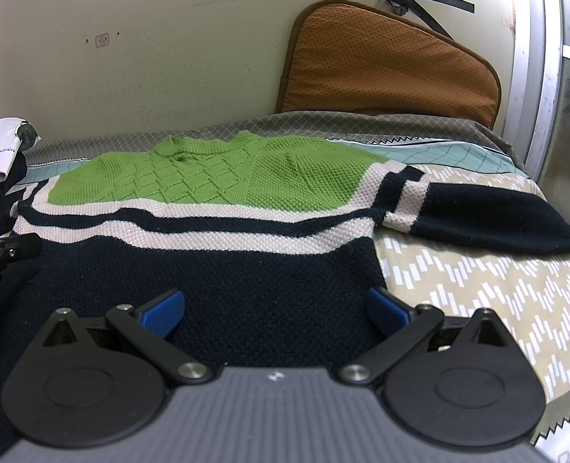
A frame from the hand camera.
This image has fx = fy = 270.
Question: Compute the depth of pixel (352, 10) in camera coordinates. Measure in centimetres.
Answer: 29.4 centimetres.

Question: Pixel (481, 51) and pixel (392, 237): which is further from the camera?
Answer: Pixel (481, 51).

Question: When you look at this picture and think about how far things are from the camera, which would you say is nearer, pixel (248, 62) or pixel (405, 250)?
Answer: Pixel (405, 250).

